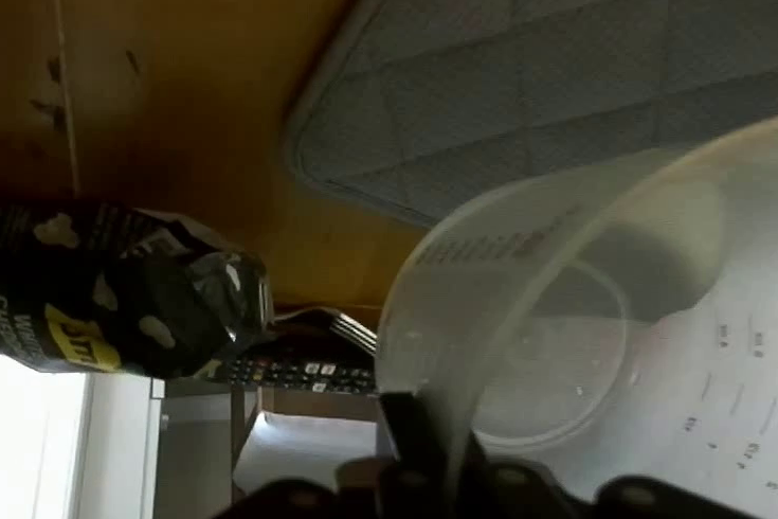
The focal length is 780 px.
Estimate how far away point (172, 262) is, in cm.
32.4
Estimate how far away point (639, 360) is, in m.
0.22
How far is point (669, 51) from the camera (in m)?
0.30
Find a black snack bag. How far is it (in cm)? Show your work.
Pixel: (83, 286)
Edges: (67, 371), (76, 202)
Apparent span = √((76 − 67)² + (371 − 202)²) = 169 px
Physical span ≈ 7.8 cm
Distance = focal length × physical span / apparent span = 780 × 7.8 / 169 = 36.0 cm
